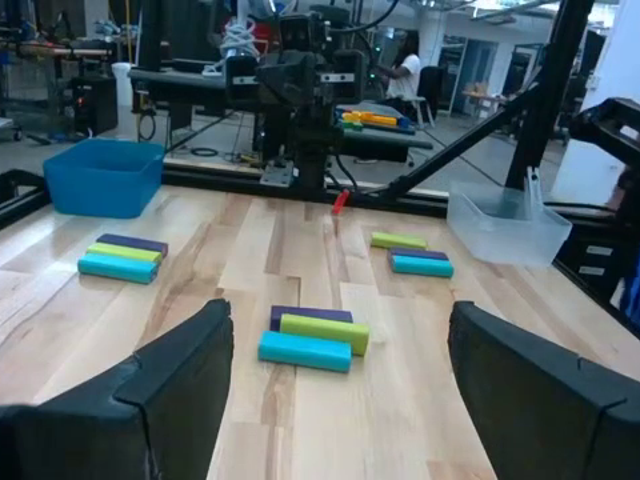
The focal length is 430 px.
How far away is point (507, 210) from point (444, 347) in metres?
0.424

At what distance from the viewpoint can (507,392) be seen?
81 millimetres

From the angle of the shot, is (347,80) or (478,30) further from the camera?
(478,30)

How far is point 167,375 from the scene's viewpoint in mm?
66

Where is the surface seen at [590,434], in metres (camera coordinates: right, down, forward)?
(0.038, 0.027, 0.061)

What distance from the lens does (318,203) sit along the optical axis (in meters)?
0.744

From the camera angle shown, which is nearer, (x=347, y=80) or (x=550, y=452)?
(x=550, y=452)

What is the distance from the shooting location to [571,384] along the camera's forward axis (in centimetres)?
6.6

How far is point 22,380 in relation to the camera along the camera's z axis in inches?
11.62

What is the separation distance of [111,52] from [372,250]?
4.731 m

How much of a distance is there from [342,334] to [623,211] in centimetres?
69.4

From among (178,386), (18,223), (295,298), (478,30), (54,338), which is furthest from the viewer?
(478,30)

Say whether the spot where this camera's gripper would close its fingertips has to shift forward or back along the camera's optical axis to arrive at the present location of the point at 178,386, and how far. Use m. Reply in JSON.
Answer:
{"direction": "back", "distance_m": 0.042}

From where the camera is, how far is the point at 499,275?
1.860 ft

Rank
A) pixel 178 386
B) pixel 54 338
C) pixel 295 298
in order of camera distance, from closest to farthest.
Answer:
pixel 178 386
pixel 54 338
pixel 295 298

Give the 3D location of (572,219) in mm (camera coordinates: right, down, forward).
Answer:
(462, -38, 804)

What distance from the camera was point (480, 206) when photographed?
74.7 cm

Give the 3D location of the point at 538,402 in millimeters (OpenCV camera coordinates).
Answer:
(36, 27, 72)

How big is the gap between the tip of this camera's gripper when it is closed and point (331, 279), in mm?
388

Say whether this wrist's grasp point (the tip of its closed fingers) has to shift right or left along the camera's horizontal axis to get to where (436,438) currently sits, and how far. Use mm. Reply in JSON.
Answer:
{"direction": "right", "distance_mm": 76}

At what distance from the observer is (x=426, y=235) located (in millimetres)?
669

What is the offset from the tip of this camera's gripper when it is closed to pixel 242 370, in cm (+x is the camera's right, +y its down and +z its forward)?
(-6.8, 8.2, 22.8)

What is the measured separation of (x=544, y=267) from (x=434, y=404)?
375 mm

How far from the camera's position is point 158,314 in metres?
0.389

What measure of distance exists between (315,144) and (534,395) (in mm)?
669

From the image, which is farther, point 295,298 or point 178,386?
point 295,298

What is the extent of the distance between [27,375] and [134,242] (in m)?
0.209
